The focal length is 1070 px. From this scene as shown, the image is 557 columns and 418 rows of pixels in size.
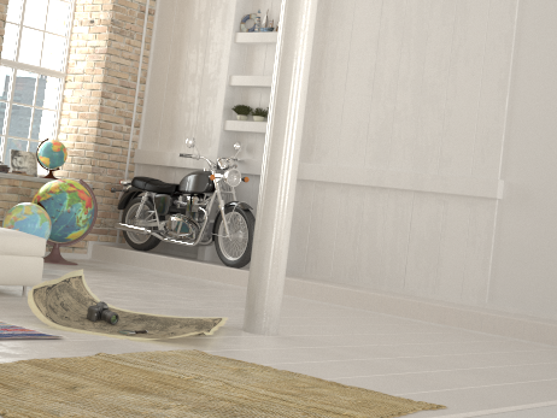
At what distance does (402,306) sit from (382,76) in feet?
7.75

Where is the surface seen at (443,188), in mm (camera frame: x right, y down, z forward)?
(1507, -195, 10002)

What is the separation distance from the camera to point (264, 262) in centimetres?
704

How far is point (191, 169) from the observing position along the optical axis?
39.5ft

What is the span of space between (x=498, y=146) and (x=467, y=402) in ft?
15.7

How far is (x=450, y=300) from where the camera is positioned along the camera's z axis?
992cm

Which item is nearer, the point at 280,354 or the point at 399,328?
the point at 280,354

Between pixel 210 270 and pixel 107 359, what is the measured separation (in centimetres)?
584

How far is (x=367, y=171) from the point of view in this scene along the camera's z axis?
34.5 feet

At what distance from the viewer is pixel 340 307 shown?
994 centimetres

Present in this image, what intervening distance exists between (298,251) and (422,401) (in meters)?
5.92

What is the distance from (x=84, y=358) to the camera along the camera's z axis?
5.10 m

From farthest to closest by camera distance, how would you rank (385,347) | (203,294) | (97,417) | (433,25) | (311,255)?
(311,255), (433,25), (203,294), (385,347), (97,417)

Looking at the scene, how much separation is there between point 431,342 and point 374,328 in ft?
2.10

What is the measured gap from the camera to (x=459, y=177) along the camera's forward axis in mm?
9907

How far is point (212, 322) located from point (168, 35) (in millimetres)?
6144

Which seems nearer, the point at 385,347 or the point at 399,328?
the point at 385,347

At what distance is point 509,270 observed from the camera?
31.7 ft

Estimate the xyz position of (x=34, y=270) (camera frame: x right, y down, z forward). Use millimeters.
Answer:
(-1708, 429, 7479)

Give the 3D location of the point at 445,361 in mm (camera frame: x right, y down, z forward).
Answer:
(1037, 950, 6878)

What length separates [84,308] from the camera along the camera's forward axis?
693 centimetres

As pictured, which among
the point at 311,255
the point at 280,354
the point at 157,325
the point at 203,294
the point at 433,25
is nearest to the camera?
the point at 280,354

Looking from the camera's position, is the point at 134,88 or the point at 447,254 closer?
the point at 447,254
